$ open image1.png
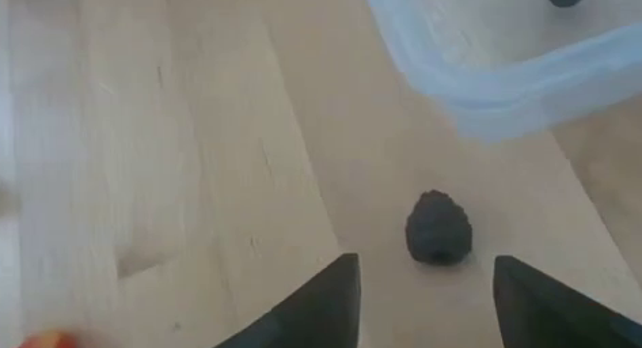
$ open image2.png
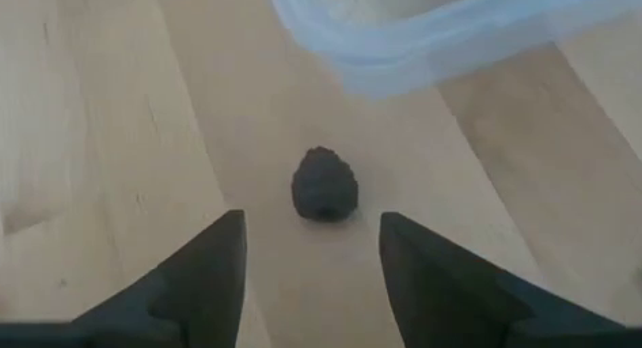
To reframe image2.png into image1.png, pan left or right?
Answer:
Left
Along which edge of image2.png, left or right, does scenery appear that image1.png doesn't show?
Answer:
Right
